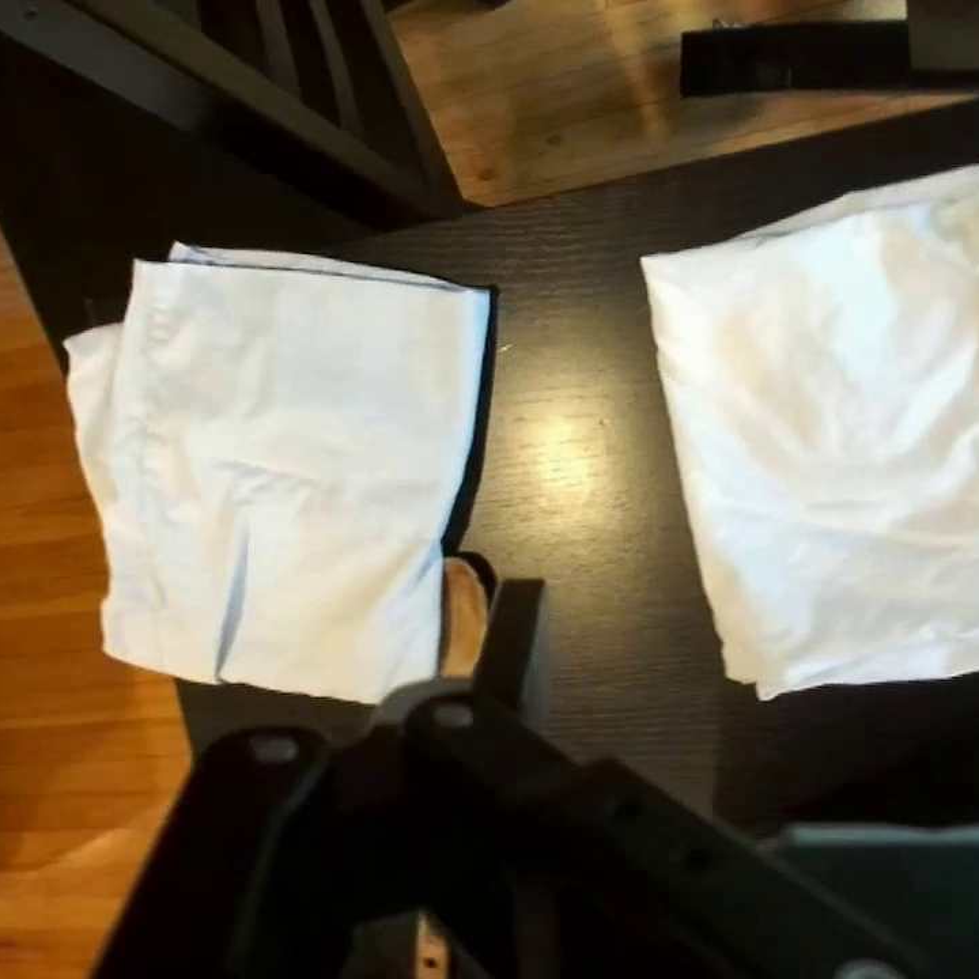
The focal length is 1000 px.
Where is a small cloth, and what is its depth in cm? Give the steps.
Location: (286, 476)
Opposite edges: (232, 683), (289, 252)
Apparent span = √((289 − 232)² + (683 − 252)²) = 435 px
Actual span ≈ 28.2 cm
Depth = focal length × actual span ÷ apparent span = 1000 × 28.2 ÷ 435 = 64.8 cm
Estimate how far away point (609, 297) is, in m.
0.573
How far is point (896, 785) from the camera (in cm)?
57.0
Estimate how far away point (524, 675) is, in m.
0.128
